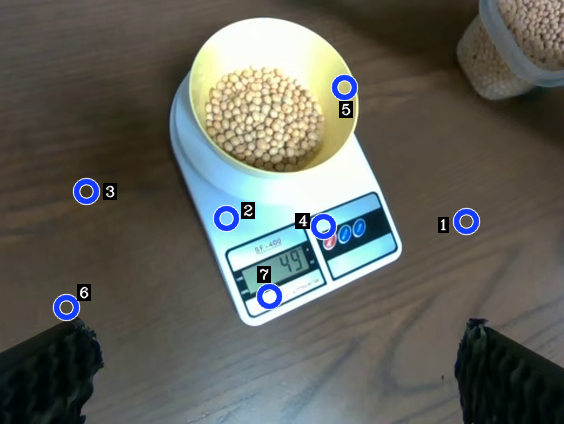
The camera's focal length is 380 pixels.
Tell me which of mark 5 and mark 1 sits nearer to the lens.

mark 5

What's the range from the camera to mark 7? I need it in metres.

about 0.294 m

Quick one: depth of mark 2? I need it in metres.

about 0.294 m

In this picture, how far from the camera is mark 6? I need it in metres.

about 0.275 m

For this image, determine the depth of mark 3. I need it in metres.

about 0.298 m

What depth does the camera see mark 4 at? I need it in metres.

about 0.312 m

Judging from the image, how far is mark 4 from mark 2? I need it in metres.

about 0.079 m

